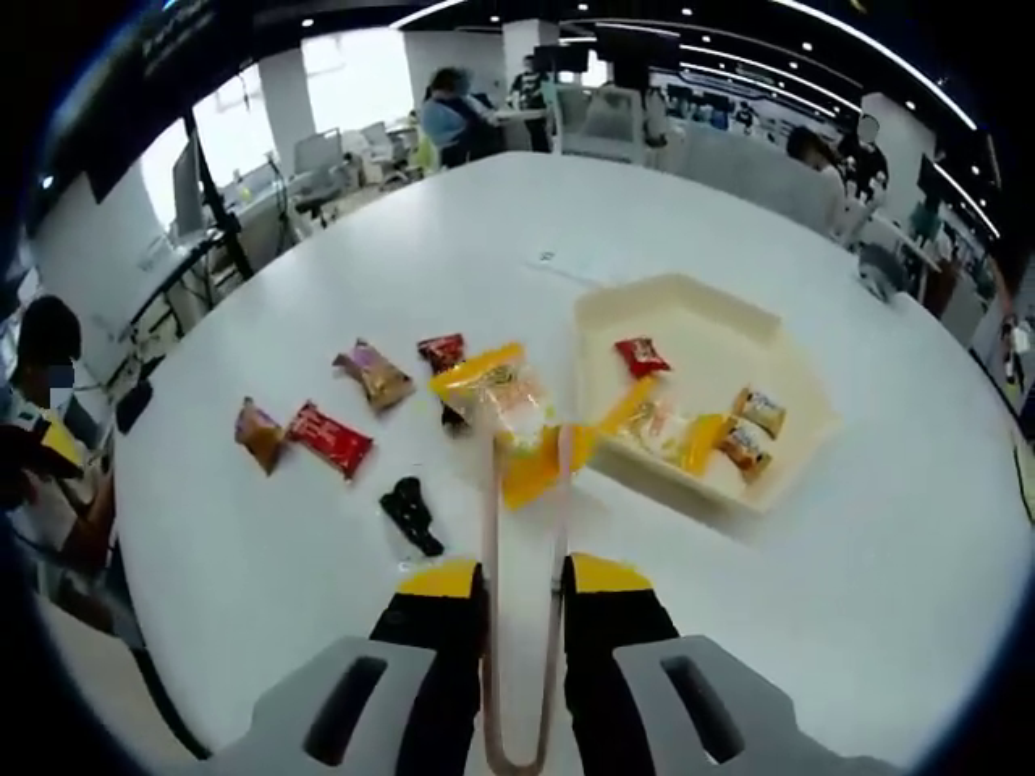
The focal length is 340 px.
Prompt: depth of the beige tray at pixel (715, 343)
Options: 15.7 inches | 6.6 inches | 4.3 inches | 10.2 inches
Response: 10.2 inches

